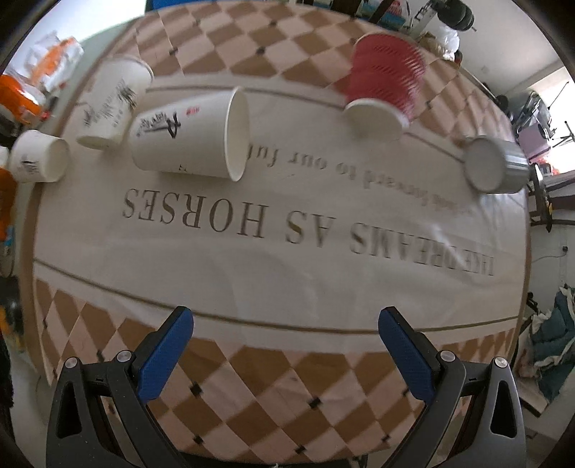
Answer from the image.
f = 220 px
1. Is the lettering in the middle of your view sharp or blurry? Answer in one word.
Sharp
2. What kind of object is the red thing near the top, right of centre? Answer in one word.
Cup
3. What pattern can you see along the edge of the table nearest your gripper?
It has a checkered pattern of brown and pale diamonds.
4. what depth is the larger white printed cup at x=191, y=135 at
Use cm.
12.2 cm
